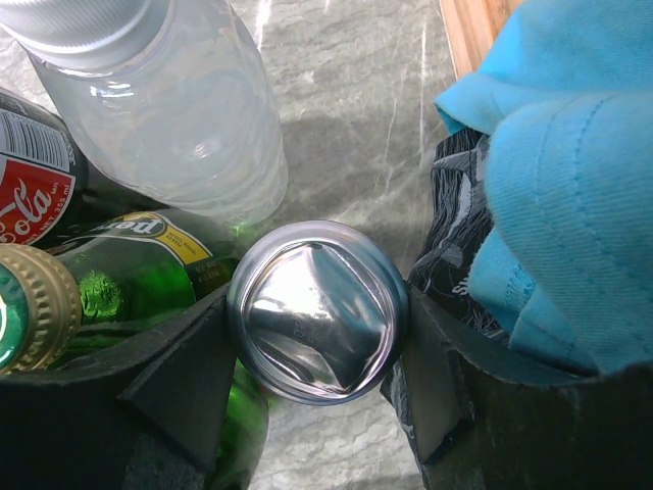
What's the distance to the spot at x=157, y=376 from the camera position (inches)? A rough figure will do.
About 3 in
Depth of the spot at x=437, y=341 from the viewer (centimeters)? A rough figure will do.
About 10 cm
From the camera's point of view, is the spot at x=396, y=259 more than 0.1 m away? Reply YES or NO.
YES
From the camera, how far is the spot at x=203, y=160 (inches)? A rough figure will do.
About 5 in
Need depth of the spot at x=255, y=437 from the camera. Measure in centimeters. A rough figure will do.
About 20 cm
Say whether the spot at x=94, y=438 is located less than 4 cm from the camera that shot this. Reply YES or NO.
NO
